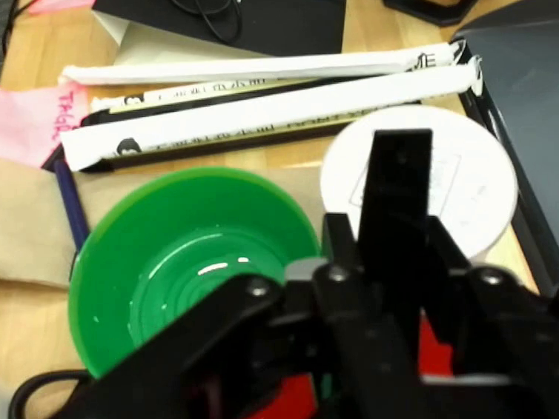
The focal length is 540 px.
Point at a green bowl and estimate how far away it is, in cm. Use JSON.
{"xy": [209, 226], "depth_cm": 30.4}
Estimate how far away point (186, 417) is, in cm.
8.5
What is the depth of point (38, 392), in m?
0.290
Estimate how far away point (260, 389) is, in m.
0.118
